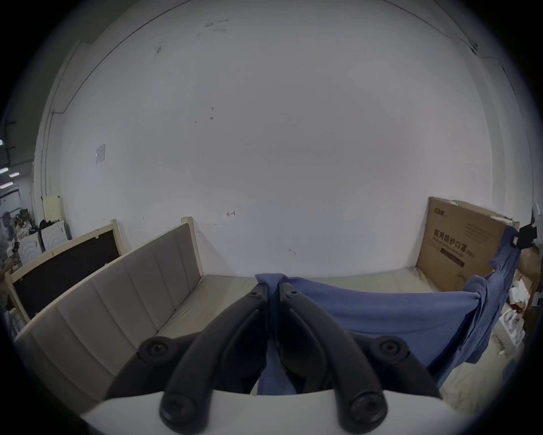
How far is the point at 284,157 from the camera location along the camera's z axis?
2.497 feet

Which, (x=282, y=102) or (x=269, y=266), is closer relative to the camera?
(x=282, y=102)

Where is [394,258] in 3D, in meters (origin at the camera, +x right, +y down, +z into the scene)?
(0.794, 0.265, 0.828)

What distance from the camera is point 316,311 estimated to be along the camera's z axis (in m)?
0.072

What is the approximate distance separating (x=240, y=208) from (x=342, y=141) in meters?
0.639

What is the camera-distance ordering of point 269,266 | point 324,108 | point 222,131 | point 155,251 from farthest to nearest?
point 269,266, point 222,131, point 324,108, point 155,251

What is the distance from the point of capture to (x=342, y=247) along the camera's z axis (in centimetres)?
84.5

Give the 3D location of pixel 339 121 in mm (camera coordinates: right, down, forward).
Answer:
(346, -494, 679)

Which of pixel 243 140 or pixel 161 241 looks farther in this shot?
pixel 243 140

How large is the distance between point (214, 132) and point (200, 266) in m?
0.815

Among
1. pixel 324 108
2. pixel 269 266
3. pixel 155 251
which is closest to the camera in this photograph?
pixel 155 251

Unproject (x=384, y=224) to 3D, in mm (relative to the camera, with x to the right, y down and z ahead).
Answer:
(654, 34, 785)

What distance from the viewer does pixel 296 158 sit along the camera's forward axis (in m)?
0.756

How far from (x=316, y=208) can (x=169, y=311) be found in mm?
894

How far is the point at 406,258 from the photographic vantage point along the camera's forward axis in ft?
2.681

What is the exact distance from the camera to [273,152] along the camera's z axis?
0.760 m

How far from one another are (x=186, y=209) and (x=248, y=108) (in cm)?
67.3

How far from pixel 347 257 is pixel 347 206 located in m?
0.302

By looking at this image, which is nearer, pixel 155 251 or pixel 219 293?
pixel 155 251

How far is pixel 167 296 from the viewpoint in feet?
1.935

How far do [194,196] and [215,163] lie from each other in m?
0.226

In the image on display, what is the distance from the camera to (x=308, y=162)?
0.755m

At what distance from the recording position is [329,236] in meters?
0.837
